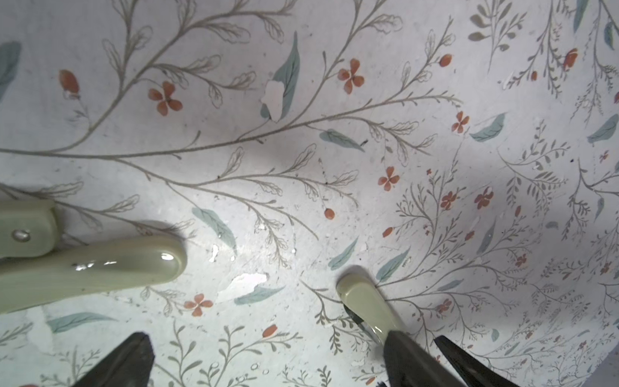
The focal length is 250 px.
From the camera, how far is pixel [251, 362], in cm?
approximately 16.7 cm
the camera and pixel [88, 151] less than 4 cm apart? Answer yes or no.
no
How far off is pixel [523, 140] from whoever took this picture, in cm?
approximately 19.7 cm
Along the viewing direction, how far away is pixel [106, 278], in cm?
approximately 10.4 cm
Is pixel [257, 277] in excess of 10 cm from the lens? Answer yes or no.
yes
